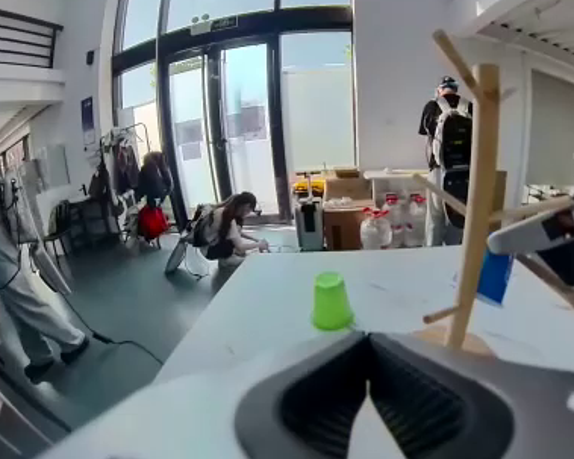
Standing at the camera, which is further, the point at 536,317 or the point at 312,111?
the point at 312,111

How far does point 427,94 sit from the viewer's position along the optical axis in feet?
6.505

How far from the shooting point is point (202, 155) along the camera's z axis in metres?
3.082

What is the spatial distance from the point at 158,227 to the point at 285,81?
2.428 meters

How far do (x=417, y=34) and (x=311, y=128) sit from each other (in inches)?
67.07

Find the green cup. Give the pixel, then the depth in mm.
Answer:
(329, 300), 337 mm

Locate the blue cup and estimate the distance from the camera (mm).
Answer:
(494,277), 174 mm

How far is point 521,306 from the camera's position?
0.253 metres

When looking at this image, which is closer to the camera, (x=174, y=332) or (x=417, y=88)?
(x=174, y=332)

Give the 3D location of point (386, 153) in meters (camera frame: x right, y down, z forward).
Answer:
(1.102, -0.880, 2.339)

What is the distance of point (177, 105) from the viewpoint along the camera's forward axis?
9.583ft

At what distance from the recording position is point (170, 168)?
3184 mm

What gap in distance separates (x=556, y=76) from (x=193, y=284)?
5.278m

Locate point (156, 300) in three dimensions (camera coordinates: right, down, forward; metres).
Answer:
(-1.183, 0.621, 2.021)

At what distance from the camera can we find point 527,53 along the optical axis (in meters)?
1.355

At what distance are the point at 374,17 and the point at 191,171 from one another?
3.007m

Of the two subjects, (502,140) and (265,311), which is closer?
(265,311)

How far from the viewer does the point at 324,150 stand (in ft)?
9.019

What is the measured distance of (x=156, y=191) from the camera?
2.862 metres
